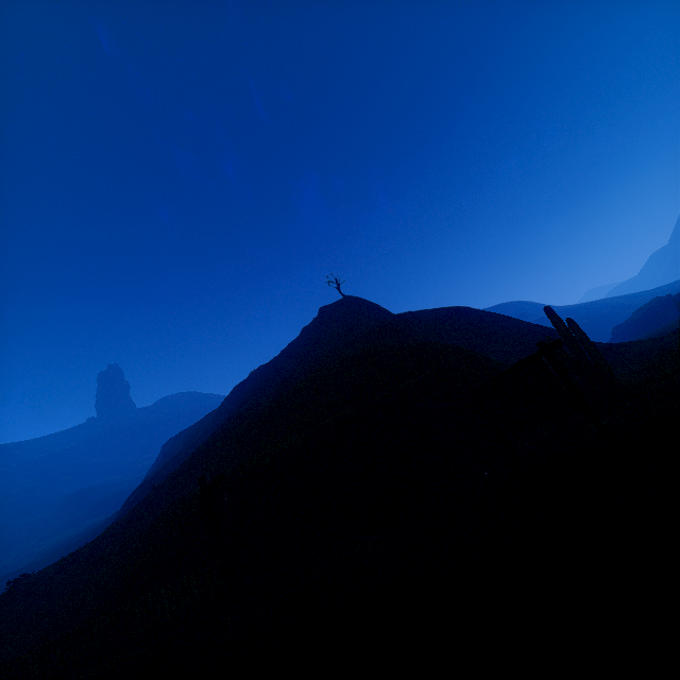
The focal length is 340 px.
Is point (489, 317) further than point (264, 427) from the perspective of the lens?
Yes

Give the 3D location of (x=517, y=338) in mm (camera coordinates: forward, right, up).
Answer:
(30750, 16096, 144)

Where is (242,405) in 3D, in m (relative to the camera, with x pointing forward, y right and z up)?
(36.56, -10.45, -7.03)

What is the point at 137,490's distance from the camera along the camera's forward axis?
44.3 metres

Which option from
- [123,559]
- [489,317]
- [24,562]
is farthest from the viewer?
[24,562]

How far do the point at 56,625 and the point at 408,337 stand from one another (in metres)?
23.0

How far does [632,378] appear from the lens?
13.9m

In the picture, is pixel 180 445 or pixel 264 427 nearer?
pixel 264 427

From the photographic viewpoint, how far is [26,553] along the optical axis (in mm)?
70062

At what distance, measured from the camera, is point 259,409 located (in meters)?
26.4

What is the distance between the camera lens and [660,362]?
14508 millimetres

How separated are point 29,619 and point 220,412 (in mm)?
35608

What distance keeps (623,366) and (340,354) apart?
18.3m

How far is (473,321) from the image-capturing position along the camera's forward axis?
3344 centimetres

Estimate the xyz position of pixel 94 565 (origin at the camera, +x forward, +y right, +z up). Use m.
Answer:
(20.47, -14.81, -13.59)

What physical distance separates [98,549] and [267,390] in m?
18.7

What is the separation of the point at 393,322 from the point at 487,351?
26.3ft

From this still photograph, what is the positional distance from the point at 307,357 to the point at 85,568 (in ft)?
77.7

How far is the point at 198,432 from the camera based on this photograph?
5462cm

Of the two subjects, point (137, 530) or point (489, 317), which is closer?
point (137, 530)

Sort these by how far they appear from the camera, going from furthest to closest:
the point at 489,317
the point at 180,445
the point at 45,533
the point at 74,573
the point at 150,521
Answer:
1. the point at 45,533
2. the point at 180,445
3. the point at 489,317
4. the point at 150,521
5. the point at 74,573

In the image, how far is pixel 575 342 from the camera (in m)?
14.1

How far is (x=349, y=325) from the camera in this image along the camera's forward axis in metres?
37.7
